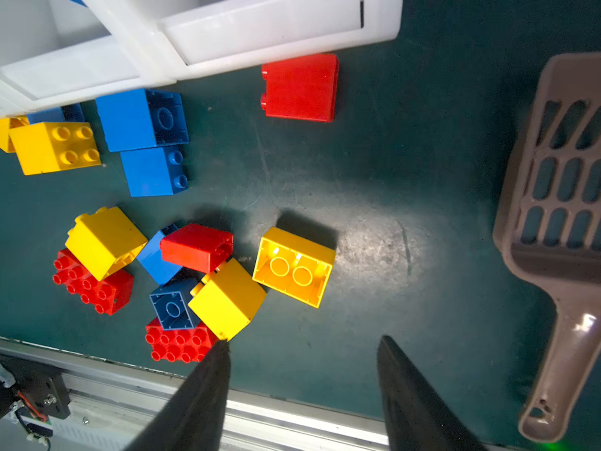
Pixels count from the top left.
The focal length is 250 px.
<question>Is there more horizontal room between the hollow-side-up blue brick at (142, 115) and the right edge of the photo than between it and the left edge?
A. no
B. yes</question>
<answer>B.</answer>
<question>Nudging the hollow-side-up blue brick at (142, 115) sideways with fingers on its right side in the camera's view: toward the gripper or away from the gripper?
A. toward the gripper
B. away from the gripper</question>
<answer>B.</answer>
